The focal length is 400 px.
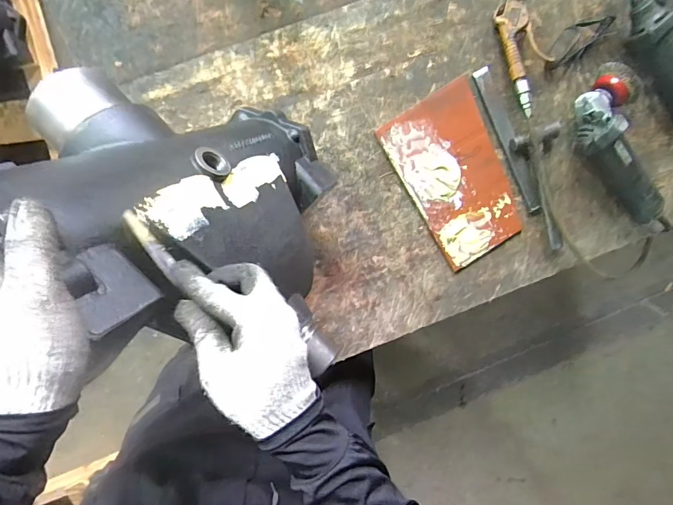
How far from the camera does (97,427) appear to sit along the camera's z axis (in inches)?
51.01

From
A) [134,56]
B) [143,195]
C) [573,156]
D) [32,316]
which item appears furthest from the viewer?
[573,156]

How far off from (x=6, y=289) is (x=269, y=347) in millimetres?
159

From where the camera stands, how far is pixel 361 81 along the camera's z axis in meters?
0.696

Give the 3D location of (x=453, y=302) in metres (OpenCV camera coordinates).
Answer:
(0.233, 0.100, 0.785)

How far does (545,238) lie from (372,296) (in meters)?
0.367

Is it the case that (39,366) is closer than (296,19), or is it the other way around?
(39,366)

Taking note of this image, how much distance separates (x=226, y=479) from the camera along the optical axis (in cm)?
51.8

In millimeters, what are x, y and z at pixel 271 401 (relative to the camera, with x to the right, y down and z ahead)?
(-47, 108, 295)

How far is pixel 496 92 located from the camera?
2.411 ft

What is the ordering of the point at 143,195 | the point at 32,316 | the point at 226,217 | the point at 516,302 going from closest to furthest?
1. the point at 32,316
2. the point at 143,195
3. the point at 226,217
4. the point at 516,302

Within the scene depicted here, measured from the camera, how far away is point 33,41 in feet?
3.269

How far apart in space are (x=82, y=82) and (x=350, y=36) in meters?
0.419

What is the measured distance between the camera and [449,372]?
136.2 centimetres

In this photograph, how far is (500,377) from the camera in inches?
55.65

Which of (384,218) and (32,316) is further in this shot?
(384,218)

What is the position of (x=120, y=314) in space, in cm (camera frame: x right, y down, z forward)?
(-15.0, 4.3, 29.1)

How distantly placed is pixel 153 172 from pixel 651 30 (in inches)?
34.48

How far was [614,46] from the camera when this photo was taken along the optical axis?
76.2cm

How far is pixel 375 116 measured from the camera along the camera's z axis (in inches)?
27.86

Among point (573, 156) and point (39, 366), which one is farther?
point (573, 156)

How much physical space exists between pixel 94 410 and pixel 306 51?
4.098ft

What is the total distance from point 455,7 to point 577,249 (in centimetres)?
52.3
